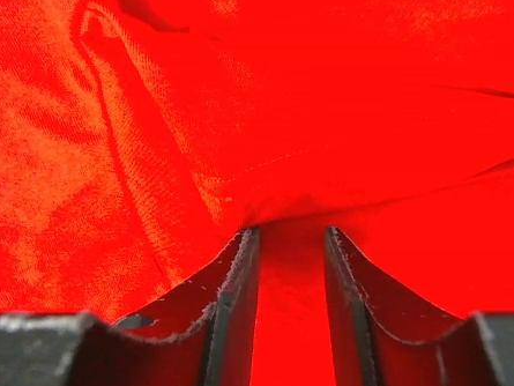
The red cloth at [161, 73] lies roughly 65 mm from the fingertips.
